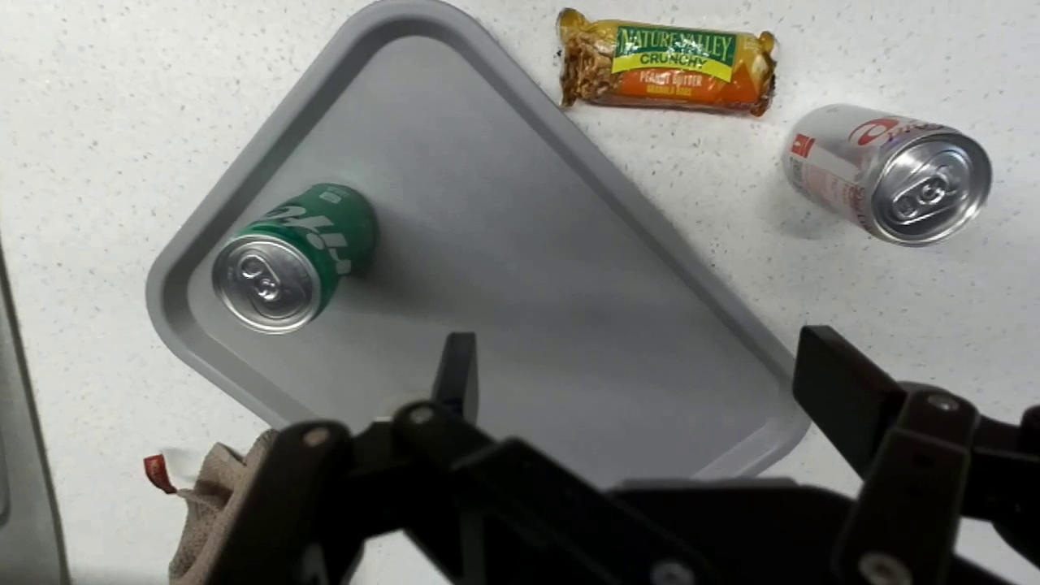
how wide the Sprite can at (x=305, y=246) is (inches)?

It's about 2.0 in across.

